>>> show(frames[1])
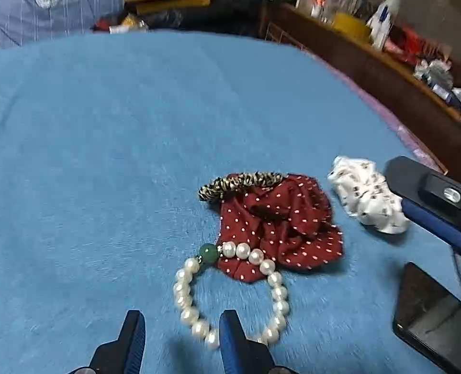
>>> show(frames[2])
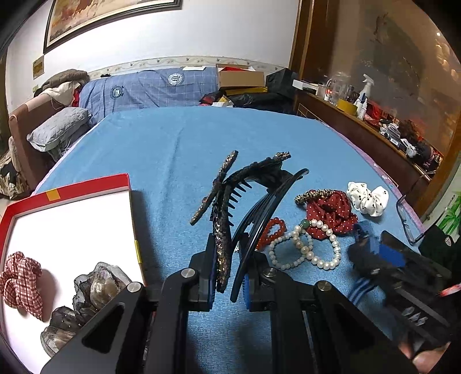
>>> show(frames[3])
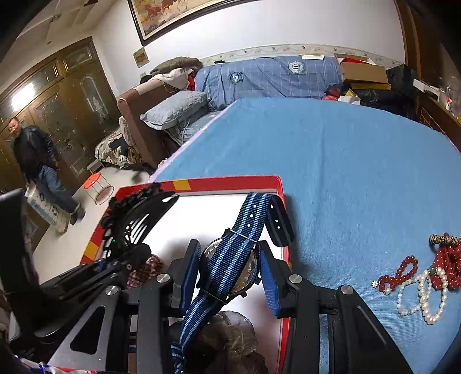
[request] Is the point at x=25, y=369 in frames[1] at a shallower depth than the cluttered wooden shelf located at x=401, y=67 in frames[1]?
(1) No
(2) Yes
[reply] (2) Yes
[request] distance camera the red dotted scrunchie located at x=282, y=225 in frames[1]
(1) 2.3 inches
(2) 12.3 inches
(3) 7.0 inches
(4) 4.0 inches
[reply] (3) 7.0 inches
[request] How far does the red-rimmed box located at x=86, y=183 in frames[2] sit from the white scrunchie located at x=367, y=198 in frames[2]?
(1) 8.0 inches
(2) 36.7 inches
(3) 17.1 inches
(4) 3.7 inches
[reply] (3) 17.1 inches
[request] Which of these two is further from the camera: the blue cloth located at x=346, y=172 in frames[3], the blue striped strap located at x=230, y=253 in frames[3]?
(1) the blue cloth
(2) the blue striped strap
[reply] (1) the blue cloth
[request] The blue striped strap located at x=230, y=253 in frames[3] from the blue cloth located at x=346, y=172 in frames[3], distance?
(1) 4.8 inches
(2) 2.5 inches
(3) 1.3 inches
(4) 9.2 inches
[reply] (4) 9.2 inches
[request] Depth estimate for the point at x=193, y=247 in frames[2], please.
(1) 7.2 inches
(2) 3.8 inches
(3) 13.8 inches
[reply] (1) 7.2 inches
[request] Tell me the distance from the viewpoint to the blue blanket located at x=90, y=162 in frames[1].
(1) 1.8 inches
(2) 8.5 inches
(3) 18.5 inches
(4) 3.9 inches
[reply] (2) 8.5 inches
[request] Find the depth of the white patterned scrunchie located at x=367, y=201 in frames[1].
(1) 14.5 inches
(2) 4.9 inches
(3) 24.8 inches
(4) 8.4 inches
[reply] (4) 8.4 inches
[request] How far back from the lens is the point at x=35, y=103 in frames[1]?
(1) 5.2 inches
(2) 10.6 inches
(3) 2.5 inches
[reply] (2) 10.6 inches
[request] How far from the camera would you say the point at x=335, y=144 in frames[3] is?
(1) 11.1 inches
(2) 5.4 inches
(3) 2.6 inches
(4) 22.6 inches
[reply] (1) 11.1 inches
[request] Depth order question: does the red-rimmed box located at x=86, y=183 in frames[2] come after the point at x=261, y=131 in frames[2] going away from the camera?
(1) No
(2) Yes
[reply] (1) No
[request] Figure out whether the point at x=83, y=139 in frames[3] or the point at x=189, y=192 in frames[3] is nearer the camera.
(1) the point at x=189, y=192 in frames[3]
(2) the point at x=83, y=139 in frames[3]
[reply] (1) the point at x=189, y=192 in frames[3]
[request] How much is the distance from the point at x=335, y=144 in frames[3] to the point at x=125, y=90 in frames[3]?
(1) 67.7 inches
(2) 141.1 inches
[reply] (2) 141.1 inches
